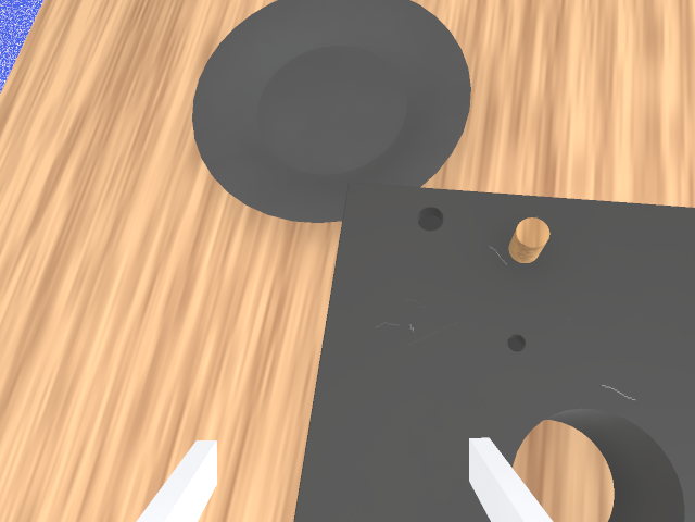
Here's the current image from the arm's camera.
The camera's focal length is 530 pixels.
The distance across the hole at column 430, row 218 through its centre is 1 cm.
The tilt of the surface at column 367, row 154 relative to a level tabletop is 0 deg.
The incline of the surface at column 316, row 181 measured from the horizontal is 27 deg.
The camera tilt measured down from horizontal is 69 deg.
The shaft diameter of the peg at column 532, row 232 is 1 cm.
